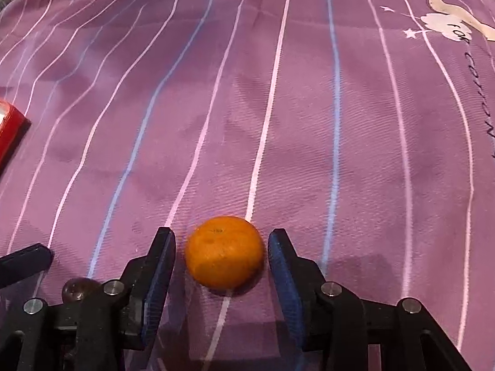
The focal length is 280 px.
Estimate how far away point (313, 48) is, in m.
0.191
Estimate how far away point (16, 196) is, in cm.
18.6
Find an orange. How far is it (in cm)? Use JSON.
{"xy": [224, 251], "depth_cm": 11.0}
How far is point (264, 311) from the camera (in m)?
0.117
